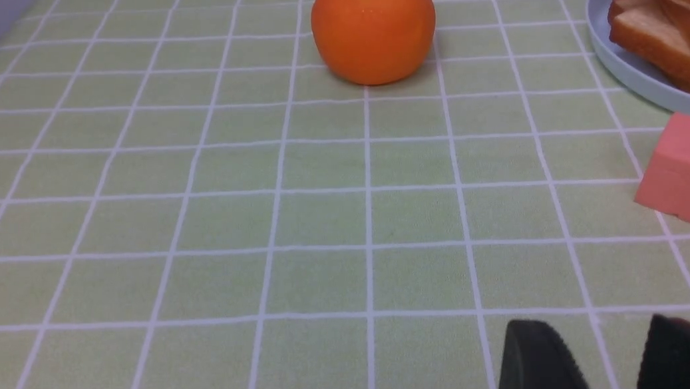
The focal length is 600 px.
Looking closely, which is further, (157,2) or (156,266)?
(157,2)

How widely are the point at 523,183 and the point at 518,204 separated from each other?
1.5cm

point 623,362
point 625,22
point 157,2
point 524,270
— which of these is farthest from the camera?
point 157,2

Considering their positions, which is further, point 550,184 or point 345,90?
point 345,90

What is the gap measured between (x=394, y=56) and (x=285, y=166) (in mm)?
88

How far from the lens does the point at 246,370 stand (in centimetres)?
22.9

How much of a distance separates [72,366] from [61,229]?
0.256ft

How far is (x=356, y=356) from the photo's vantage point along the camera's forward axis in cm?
23.0

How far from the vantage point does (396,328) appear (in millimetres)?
239

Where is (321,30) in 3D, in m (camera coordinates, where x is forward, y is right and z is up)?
(0.337, -0.013, 0.091)

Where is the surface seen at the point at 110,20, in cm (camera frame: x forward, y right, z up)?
(43.2, -16.4, 12.2)

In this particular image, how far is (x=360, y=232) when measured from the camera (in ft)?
0.91

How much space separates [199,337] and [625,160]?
222 millimetres

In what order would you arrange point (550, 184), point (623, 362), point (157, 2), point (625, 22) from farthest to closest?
point (157, 2)
point (625, 22)
point (550, 184)
point (623, 362)

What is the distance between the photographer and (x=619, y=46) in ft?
1.20

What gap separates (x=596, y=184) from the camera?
11.44 inches

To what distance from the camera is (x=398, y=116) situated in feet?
1.11

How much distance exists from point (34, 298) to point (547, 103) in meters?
0.28

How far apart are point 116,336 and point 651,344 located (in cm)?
20.2

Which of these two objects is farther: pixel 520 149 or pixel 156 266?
pixel 520 149

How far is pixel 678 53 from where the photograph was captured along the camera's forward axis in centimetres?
31.4

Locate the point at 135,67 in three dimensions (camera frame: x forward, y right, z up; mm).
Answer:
(387, -132, 80)

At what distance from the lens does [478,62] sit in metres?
0.37
